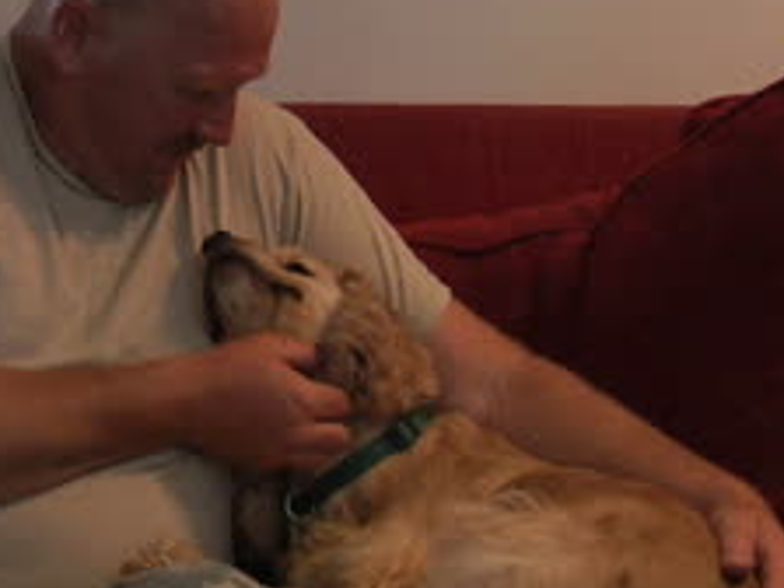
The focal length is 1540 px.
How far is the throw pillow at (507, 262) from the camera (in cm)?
234.0
